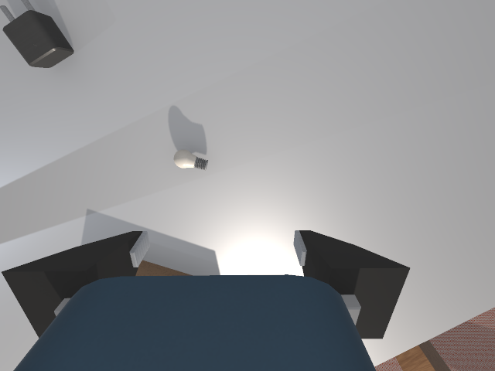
> Along the gripper's pointing direction, how far is the fingertip plane from the plug in meters? Round it. Digits only.
0.11
> how much distance between gripper fingers and the bulb
Measure in meters. Round it. Digits only.
0.13
> Please say distance from gripper finger tip until the point at (404, 83). Measure in meters. Round it. Digits only.
0.22
> What planar nudge makes the fingers point straight at the plug in meters? Round it. Digits only. Positive means right and up.
[-0.15, +0.11]
> Looking at the image, does the point at (71, 176) sit to the right of the end effector?
no
> Fingertips to the point at (19, 227): how far in meters? Round it. Digits only.
0.31
